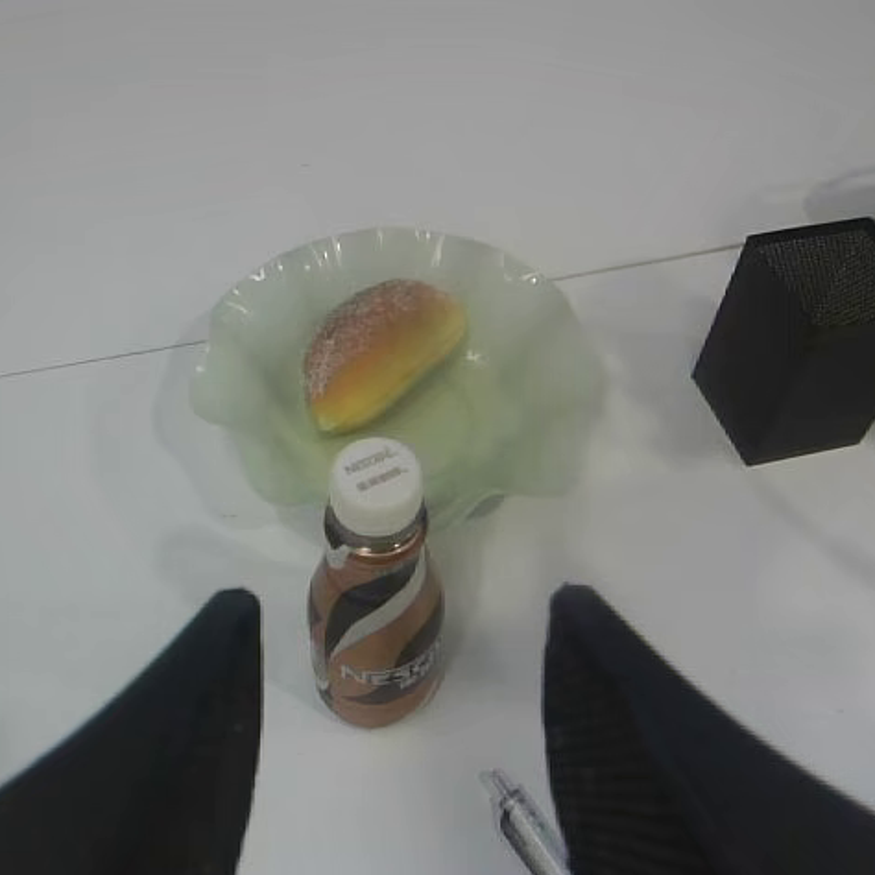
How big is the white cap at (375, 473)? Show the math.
True size ≈ 3.3 cm
Endpoints: (375, 438), (375, 536)
Apparent size = 536 − 438 = 98 px
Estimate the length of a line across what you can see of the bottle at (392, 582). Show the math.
True size ≈ 4.9 cm
Endpoints: (312, 582), (438, 582)
Apparent size = 438 − 312 = 126 px
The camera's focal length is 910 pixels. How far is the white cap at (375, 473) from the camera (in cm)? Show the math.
Distance = focal length × true size / apparent size = 910 × 3.3 / 98 = 30.6 cm
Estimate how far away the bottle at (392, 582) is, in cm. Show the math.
Distance = focal length × true size / apparent size = 910 × 4.9 / 126 = 35.4 cm
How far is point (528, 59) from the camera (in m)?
0.784
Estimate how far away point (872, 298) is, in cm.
44.4
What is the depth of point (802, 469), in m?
0.512
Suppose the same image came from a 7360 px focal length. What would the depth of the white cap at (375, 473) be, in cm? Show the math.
Distance = focal length × true size / apparent size = 7360 × 3.3 / 98 = 247.8 cm
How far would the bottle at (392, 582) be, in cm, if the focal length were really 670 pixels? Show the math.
Distance = focal length × true size / apparent size = 670 × 4.9 / 126 = 26.1 cm
